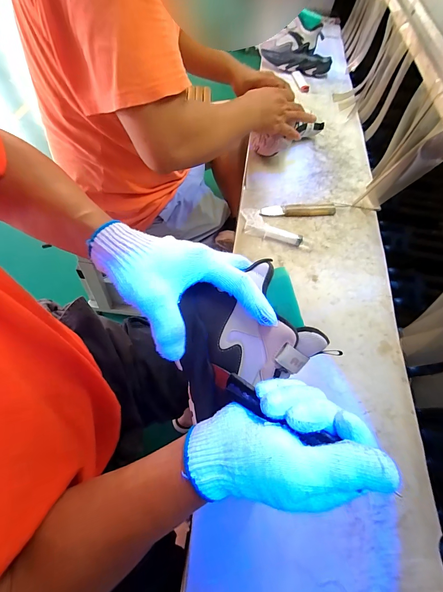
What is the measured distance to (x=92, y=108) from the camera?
0.44 metres

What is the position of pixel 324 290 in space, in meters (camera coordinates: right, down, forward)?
(0.184, -0.011, 0.530)

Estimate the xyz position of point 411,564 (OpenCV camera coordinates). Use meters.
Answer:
(0.216, 0.306, 0.344)

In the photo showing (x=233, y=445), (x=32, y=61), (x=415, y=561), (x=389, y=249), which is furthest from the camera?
(x=389, y=249)

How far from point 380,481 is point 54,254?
3.137 feet

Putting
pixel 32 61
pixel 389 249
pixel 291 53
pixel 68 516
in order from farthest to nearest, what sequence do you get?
pixel 291 53 > pixel 389 249 > pixel 32 61 > pixel 68 516

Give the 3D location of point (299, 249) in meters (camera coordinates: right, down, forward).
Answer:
(0.152, -0.091, 0.576)

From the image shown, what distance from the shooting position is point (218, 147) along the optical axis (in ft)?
1.61

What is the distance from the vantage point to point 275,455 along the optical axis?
0.699 ft

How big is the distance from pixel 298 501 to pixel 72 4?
56.7cm

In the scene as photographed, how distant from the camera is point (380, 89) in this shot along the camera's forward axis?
2.572 ft

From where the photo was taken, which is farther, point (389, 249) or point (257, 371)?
point (389, 249)

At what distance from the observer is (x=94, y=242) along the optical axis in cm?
27.2

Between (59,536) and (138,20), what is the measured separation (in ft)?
1.82

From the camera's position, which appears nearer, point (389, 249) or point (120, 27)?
point (120, 27)

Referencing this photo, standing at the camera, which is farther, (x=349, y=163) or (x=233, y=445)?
(x=349, y=163)

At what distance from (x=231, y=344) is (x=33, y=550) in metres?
0.25

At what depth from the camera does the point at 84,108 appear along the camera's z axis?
0.45 meters

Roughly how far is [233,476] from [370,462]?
0.10 m

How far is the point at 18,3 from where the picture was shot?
400 millimetres

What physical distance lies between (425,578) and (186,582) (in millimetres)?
267

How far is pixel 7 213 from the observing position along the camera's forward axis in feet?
1.06

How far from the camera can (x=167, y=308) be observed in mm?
256
